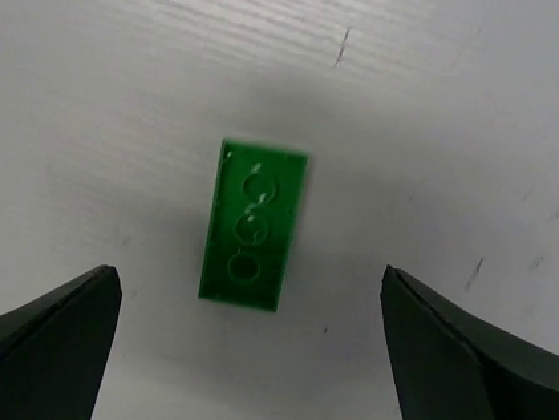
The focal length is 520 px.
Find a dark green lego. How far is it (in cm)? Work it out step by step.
Pixel: (260, 180)
Opposite edges: (237, 303), (266, 146)
Size in pixels = √((266 − 237)² + (303 − 146)²) = 160 px
Physical size ≈ 6.4 cm
Depth = focal length × physical size ÷ size in pixels = 520 × 6.4 ÷ 160 = 20.8 cm
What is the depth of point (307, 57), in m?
0.191
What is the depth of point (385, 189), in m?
0.203
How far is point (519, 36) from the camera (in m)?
0.185
